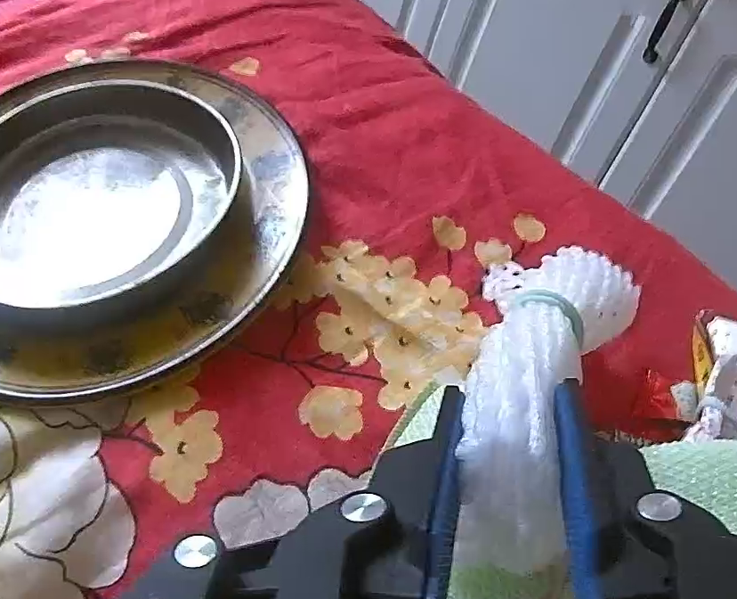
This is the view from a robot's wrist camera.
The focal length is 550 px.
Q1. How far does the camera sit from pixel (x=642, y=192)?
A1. Around 73 centimetres

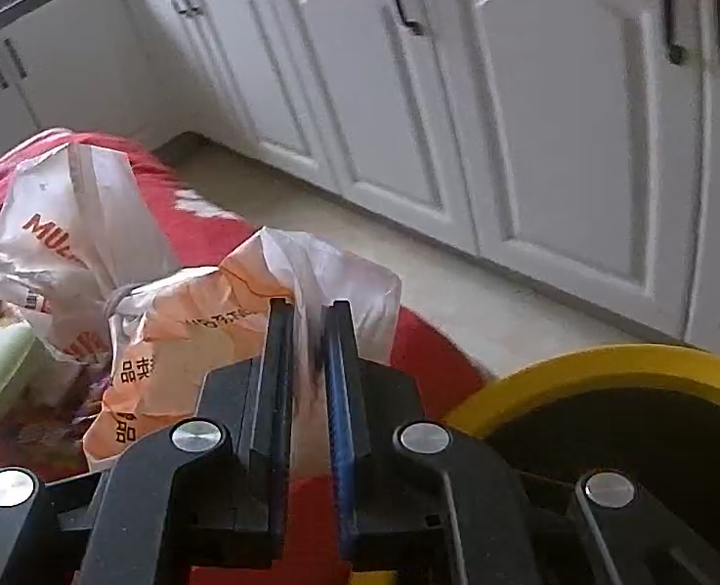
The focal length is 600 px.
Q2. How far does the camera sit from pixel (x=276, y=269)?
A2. Around 13 centimetres

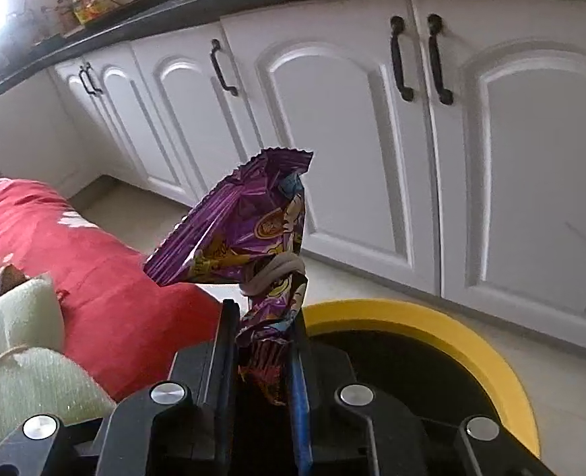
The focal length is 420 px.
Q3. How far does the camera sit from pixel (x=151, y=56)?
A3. Around 92 centimetres

